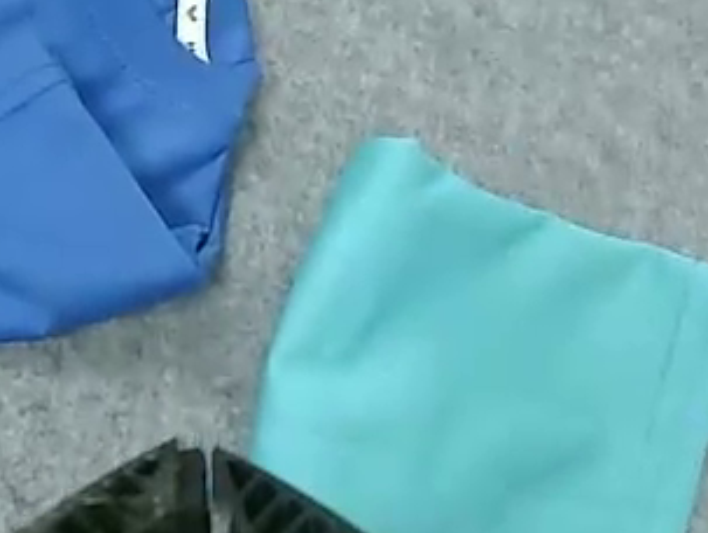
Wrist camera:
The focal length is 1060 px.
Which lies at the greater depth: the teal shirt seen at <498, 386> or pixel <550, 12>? Pixel <550, 12>.
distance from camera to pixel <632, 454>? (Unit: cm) 38.7 cm.
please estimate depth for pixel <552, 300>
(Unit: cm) 39.2 cm.
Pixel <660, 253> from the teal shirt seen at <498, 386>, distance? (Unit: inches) 3.3 in.
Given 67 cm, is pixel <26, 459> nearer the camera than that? Yes.
